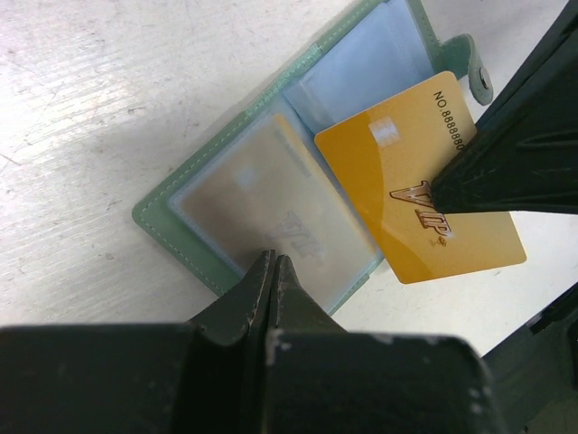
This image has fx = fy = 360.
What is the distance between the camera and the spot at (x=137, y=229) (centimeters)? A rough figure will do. 14 cm
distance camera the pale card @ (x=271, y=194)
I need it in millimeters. 152 mm
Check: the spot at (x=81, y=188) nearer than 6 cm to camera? nope
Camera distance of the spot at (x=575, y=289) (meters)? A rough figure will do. 0.29 m
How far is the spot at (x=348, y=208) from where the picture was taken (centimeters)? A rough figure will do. 17 cm
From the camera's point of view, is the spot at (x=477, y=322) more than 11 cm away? yep
